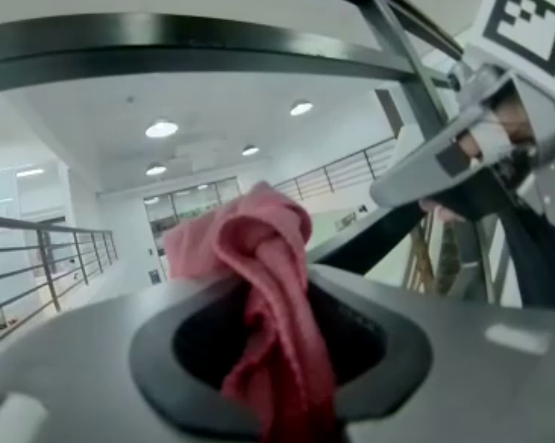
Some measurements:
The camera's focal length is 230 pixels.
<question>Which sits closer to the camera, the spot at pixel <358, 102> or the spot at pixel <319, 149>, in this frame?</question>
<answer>Looks like the spot at pixel <358, 102>.</answer>
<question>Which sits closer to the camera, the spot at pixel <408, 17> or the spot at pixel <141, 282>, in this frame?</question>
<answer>Looks like the spot at pixel <408, 17>.</answer>
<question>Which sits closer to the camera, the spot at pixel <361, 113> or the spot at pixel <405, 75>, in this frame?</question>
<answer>Looks like the spot at pixel <405, 75>.</answer>
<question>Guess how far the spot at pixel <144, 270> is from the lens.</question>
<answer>6.26 m or so.</answer>
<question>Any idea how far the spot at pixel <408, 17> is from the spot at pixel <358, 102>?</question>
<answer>~5.36 m</answer>
